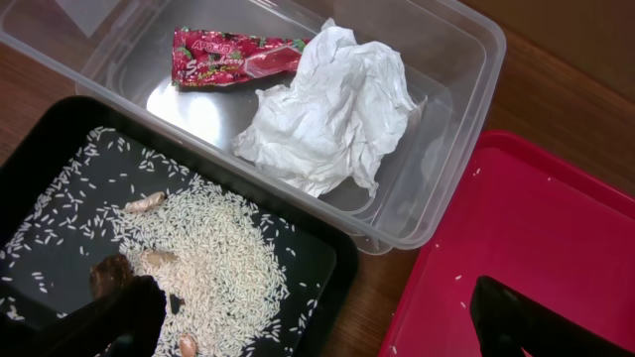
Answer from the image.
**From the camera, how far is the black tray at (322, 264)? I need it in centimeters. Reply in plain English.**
From the viewpoint of this photo, the black tray at (322, 264) is 29cm away.

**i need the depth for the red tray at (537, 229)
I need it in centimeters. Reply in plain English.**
The camera sees the red tray at (537, 229) at a depth of 32cm.

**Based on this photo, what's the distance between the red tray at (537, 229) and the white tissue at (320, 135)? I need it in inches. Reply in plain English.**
The straight-line distance between the red tray at (537, 229) and the white tissue at (320, 135) is 9in.

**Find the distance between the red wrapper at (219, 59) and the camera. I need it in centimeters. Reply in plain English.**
Looking through the camera, the red wrapper at (219, 59) is about 30cm away.

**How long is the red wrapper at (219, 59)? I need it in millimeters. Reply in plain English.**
The true length of the red wrapper at (219, 59), not its pixel size, is 113mm.

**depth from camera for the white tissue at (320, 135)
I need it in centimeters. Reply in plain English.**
The camera sees the white tissue at (320, 135) at a depth of 27cm.

